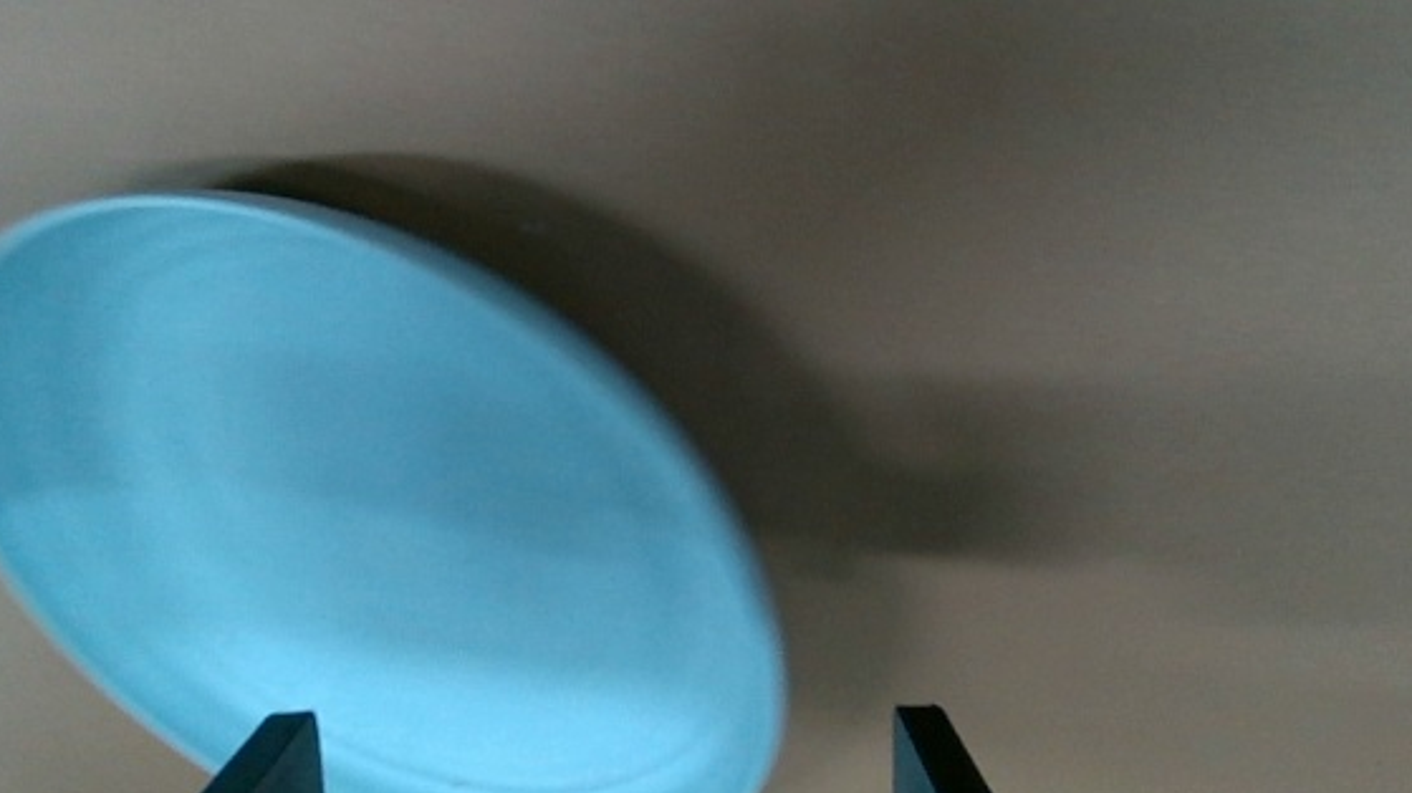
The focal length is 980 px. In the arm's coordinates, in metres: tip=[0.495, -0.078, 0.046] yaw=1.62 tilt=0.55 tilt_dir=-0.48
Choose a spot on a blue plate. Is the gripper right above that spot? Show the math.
Blue plate: at (342, 513)
Where the gripper would land: (685, 539)
Gap right in the image ≈ -0.082 m
Gap up in the image ≈ -0.012 m (measured in the arm's xy plane; from this camera angle, the point appears above the landing spot)
Image right, in the arm's axes = (cos(yaw), sin(yaw)) = (cos(1.62), sin(1.62)) = (-0.049, 0.999)
Image up, in the arm's axes = (-sin(yaw), cos(yaw)) = (-0.999, -0.049)
Move = gap right * image right + gap up * image up = -0.082 * (-0.049, 0.999) + (-0.012) * (-0.999, -0.049) = (0.016, -0.081) m
Target = tip + move = (0.495, -0.078) + (0.016, -0.081) = (0.511, -0.159) m
Length of the move = sqrt(0.016^2 + (-0.081)^2) = 0.083 m
Lined up (within 0.02 m)? 0.083 >= 0.02, so no
